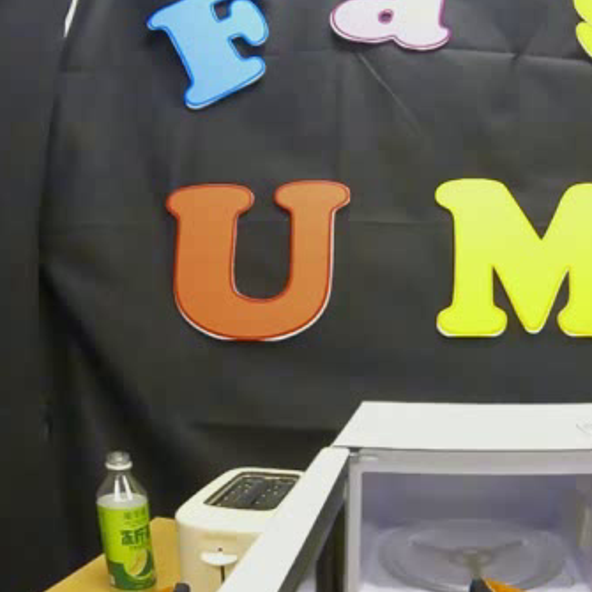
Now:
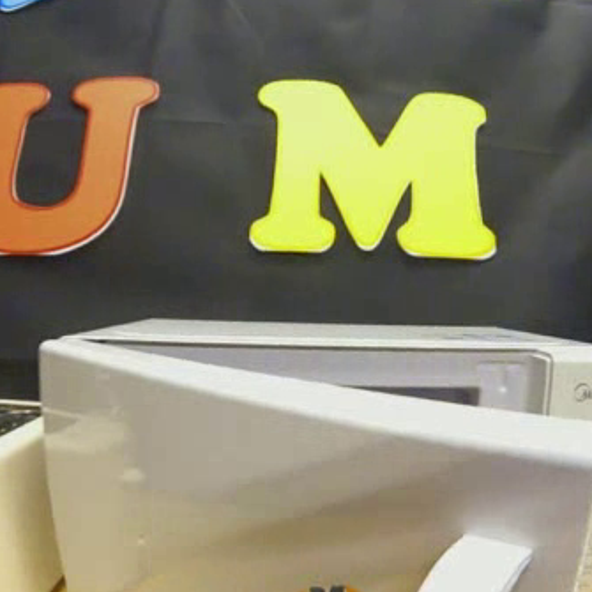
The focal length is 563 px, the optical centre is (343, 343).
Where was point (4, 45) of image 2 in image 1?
[199, 142]
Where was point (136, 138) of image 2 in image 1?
[336, 239]
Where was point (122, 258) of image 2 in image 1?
[329, 342]
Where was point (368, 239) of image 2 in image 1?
[534, 323]
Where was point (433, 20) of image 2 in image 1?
[576, 108]
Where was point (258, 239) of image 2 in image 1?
[444, 326]
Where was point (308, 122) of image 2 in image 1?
[479, 220]
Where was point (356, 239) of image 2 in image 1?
[524, 324]
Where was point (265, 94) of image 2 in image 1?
[441, 194]
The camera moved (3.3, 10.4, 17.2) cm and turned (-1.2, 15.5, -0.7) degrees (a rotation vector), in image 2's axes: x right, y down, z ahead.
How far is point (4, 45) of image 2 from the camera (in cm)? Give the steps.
Match in image 1: (199, 142)
Lens distortion: too large to triangulate
Estimated depth ~ 63.9 cm
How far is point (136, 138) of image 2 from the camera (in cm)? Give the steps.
Match in image 1: (336, 239)
Lens distortion: too large to triangulate
Estimated depth ~ 68.9 cm
